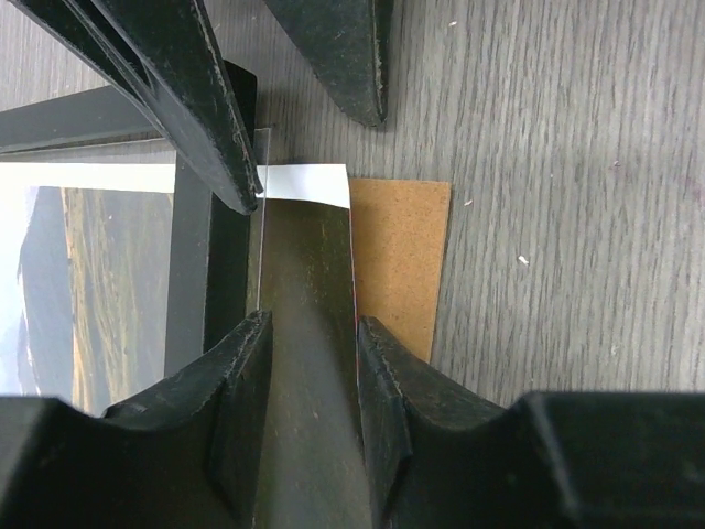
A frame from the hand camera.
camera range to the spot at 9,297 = 0.270 m.
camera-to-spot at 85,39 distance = 0.116 m.
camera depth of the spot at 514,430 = 0.037 m.
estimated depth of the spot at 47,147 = 0.228 m.
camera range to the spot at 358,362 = 0.144 m.
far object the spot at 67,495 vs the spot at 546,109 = The spot at 546,109.
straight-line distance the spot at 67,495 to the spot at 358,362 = 0.113 m.
